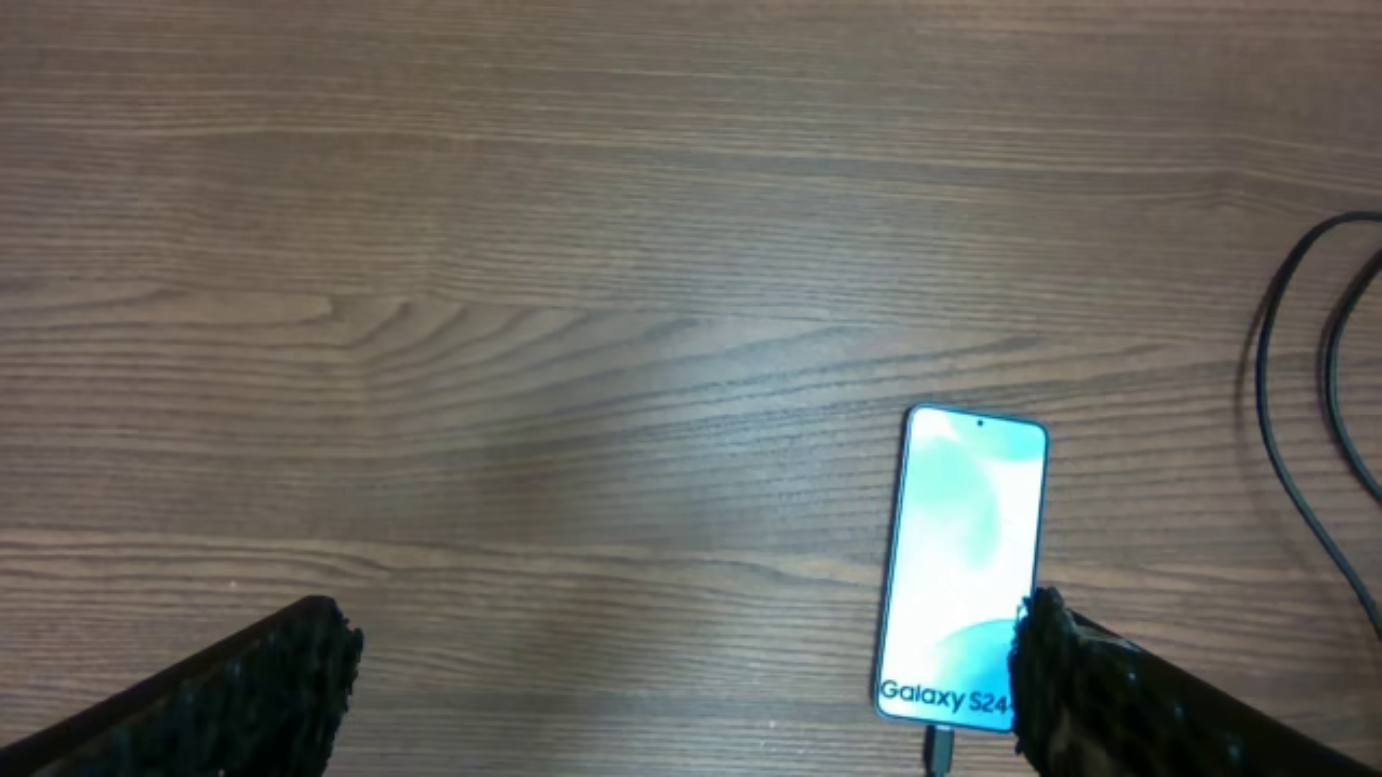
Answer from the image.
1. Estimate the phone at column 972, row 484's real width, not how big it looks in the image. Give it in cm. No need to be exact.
Approx. 7 centimeters.
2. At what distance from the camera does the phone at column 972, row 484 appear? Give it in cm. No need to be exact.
Approx. 36 centimeters.
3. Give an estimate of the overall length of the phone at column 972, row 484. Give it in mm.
Approx. 156 millimeters.
